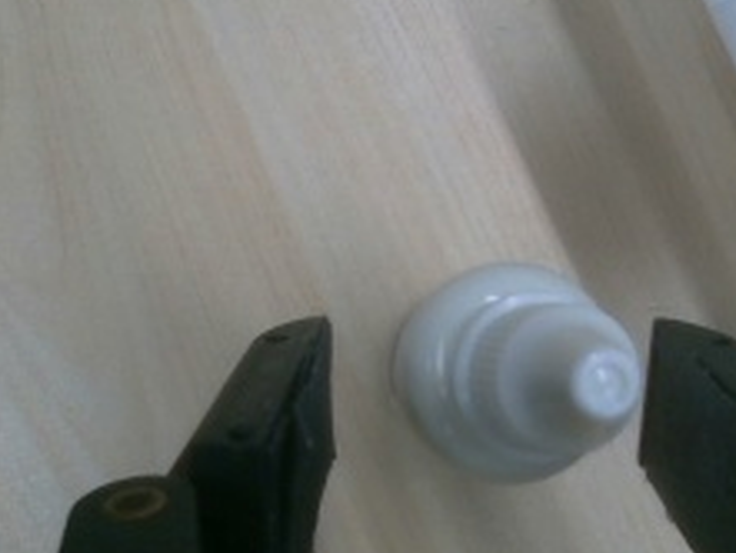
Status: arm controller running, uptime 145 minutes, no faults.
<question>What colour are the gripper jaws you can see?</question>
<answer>The gripper jaws are black.</answer>
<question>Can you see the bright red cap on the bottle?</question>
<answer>No, the cap is white.</answer>
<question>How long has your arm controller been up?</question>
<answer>My arm controller has been up for 145 minutes.</answer>
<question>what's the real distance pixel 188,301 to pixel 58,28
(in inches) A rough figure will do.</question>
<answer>2</answer>
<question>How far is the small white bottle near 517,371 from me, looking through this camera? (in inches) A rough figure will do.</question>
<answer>4</answer>
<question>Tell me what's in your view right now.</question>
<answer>I see a bottle with a tapered cap on a wooden surface, between the two jaws of my gripper.</answer>
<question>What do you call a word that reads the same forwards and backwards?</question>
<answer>It is called a palindrome.</answer>
